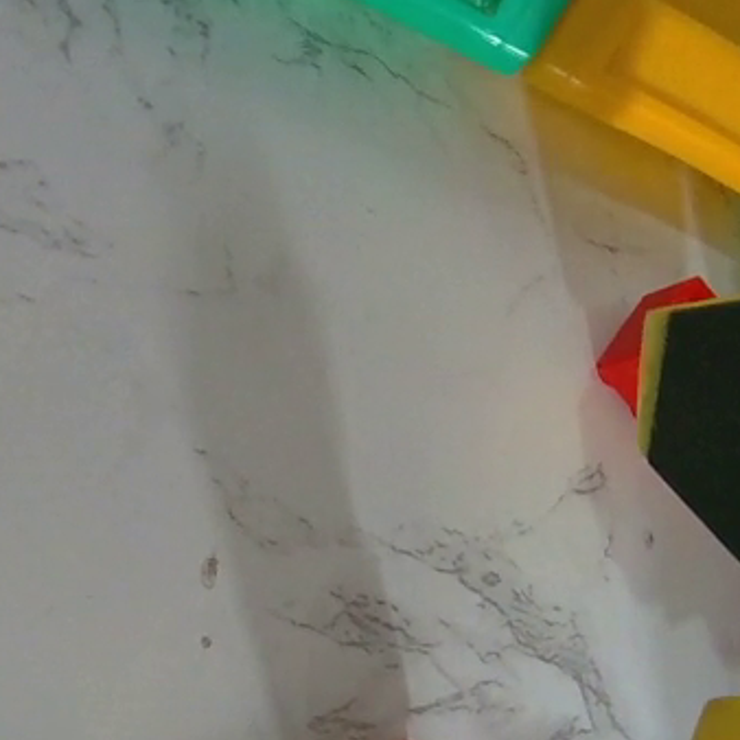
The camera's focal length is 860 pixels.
Q: If the yellow container at (736, 55) were pushed to the left in the image, would it end up nearer the photo's centre?
A) no B) yes
A: B) yes
Q: Would rotating the camera to the right push the yellow container at (736, 55) further from the centre of view?
A) yes B) no
A: B) no
